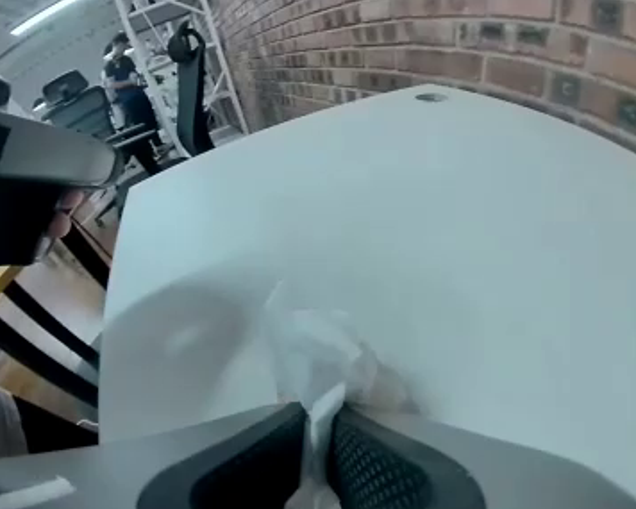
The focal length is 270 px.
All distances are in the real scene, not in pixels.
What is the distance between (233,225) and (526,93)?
1.624 feet

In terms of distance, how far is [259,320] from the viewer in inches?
5.84

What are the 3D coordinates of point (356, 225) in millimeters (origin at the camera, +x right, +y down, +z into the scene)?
(28, -21, 195)

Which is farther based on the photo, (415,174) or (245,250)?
(415,174)

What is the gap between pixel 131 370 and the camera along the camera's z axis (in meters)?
0.133

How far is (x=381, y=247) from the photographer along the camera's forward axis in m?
0.175

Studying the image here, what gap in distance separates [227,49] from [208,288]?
2.259 meters

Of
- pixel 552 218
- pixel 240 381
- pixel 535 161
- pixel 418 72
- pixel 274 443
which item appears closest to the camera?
pixel 274 443

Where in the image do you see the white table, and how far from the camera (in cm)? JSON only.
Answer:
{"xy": [547, 234], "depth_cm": 15.7}

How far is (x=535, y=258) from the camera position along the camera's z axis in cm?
14.5

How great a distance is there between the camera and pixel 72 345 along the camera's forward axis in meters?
0.919

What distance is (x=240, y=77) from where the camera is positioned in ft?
5.760

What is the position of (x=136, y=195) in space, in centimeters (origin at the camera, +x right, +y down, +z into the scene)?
(-25.1, -8.4, 32.8)

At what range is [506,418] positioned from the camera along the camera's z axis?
0.089 metres

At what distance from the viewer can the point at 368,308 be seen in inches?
5.62

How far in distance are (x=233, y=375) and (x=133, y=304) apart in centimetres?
10.9

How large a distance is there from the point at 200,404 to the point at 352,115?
0.418 metres

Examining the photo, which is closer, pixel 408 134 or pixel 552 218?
pixel 552 218

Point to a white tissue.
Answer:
(318, 356)
